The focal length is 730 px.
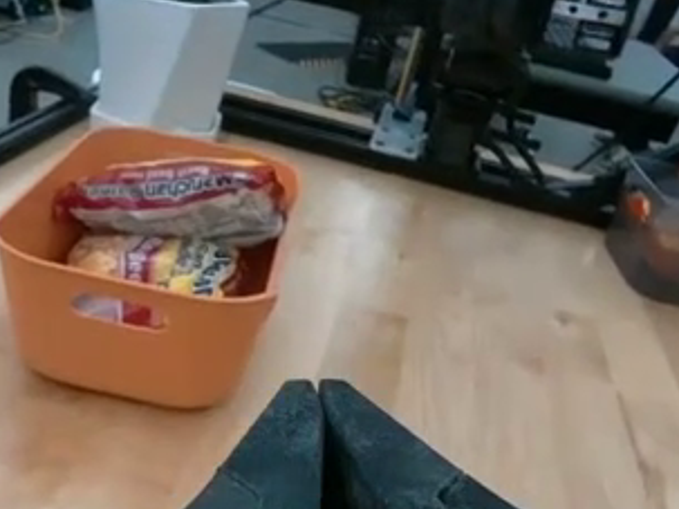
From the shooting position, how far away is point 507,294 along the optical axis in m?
0.581

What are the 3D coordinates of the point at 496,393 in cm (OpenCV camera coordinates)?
(9.4, 8.5, 45.2)

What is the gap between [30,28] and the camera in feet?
14.305

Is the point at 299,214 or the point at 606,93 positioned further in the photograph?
the point at 606,93

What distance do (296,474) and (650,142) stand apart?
1161mm

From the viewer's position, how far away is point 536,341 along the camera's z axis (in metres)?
0.524

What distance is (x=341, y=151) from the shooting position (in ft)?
2.544

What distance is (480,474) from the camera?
381 mm

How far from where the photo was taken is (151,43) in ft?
2.032

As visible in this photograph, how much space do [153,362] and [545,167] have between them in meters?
0.690

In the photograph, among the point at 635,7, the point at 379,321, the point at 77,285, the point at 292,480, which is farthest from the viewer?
the point at 635,7

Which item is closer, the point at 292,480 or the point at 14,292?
the point at 292,480

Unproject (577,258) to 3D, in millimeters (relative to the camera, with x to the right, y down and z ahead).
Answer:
(211, 5, 683)

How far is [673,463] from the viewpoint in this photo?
1.419 ft

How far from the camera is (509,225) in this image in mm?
721

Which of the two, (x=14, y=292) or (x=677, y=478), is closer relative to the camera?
(x=14, y=292)

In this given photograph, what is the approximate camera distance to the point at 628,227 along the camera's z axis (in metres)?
0.687

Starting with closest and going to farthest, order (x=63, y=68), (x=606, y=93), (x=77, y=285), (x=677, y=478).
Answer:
1. (x=77, y=285)
2. (x=677, y=478)
3. (x=606, y=93)
4. (x=63, y=68)

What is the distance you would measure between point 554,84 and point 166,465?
94.0cm

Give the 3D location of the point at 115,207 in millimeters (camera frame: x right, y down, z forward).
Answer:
(-132, -28, 416)

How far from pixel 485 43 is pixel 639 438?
28.0cm

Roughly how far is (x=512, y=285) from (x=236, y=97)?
40.1 cm

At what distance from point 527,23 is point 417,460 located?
1.646 ft
